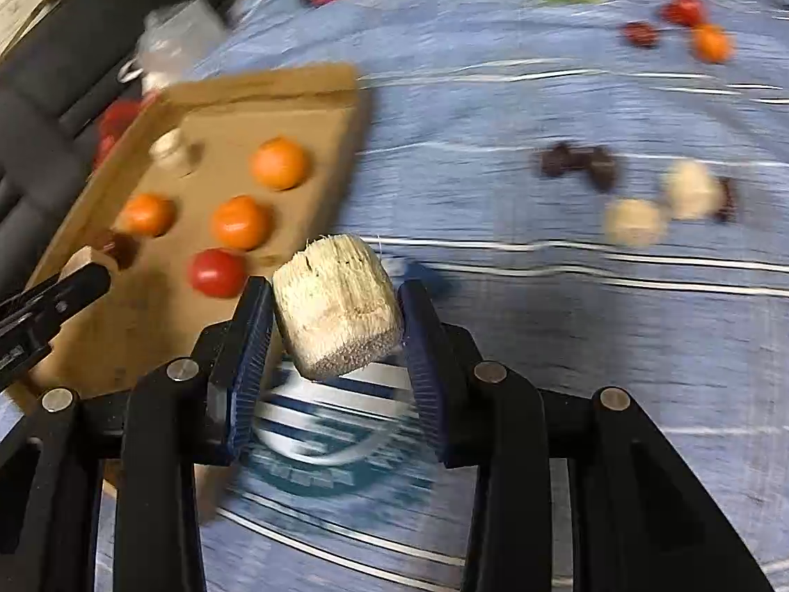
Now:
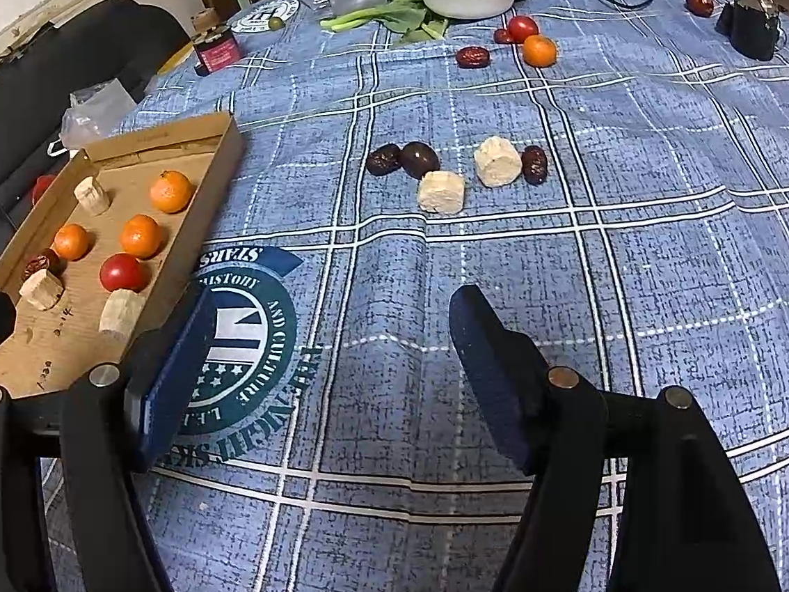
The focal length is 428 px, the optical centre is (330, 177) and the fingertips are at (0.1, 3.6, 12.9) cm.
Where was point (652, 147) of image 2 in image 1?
out of view
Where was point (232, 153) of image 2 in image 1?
[355, 118]
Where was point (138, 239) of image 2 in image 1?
[238, 230]
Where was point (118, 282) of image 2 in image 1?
[213, 287]
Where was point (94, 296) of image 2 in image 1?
[180, 291]
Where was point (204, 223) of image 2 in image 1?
[322, 210]
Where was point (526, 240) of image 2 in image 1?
[708, 298]
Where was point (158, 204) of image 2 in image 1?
[263, 177]
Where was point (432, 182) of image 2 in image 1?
[628, 212]
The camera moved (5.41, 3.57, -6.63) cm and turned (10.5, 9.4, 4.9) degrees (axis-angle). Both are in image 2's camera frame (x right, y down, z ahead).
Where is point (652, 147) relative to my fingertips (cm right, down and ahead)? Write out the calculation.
In image 1: out of view, so can't triangulate
Depth by eye ≈ 23.3 cm
Right of the camera ≈ 22.1 cm
Down from the camera ≈ -2.1 cm
Offset = (right, down, depth) − fingertips = (22.1, -2.1, 23.3) − (0.1, 3.6, 12.9) = (22.0, -5.7, 10.4) cm
Is that point where the fingertips would close? no
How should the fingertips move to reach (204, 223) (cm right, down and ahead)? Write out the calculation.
In image 1: (322, 210)
Lens distortion: small
With the camera's turn undone = (322, 210) rotated by (-10.5, -9.4, -4.9) degrees = (256, 296)
Disparity in y = 296 − 223 = 73 px
Pixels from centre = 296 − 177 = 119 px
Depth = (focal length × move down − pixels from centre × move ahead) / disparity = (428 × 3.57 − 119 × (-6.63)) / 73 = (1527.96 − (-788.97)) / 73 = 2316.93 / 73 = 31.7 cm
Right of the camera ≈ -9.7 cm
Down from the camera ≈ 3.5 cm
Offset = (right, down, depth) − fingertips = (-9.7, 3.5, 31.7) − (0.1, 3.6, 12.9) = (-9.8, -0.1, 18.8) cm
Is that point where the fingertips would close? no
